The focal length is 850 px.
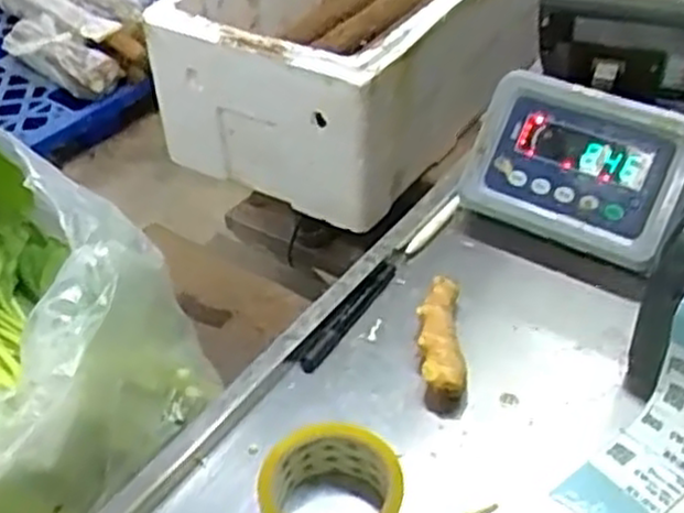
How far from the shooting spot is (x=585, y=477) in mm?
611

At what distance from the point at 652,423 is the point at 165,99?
78.7 cm

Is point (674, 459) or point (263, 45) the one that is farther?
point (263, 45)

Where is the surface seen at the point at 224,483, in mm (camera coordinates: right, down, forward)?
(-88, 170, 634)

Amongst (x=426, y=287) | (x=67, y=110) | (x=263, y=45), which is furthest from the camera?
(x=67, y=110)

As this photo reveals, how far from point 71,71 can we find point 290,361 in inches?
74.14

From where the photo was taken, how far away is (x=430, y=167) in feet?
3.865

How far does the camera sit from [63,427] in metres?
0.694

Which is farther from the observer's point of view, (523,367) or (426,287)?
(426,287)

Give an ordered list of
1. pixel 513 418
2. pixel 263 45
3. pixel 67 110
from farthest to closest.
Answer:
pixel 67 110
pixel 263 45
pixel 513 418

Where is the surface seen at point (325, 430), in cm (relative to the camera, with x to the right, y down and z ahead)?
(-1.2, 12.3, 59.8)

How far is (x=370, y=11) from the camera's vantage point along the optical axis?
1.359m

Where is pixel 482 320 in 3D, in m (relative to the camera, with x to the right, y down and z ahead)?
(0.121, 0.055, 0.734)

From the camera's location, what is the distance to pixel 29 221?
0.854m

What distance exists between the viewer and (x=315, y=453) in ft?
1.963

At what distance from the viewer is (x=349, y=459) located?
594 millimetres

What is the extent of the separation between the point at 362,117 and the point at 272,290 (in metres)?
0.255

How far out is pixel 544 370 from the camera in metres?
0.688

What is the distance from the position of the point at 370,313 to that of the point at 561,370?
165 mm

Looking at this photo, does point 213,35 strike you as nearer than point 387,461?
No

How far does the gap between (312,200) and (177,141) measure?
23.5cm

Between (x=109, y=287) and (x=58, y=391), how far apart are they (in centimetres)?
9.5

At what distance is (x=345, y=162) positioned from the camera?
3.410 ft
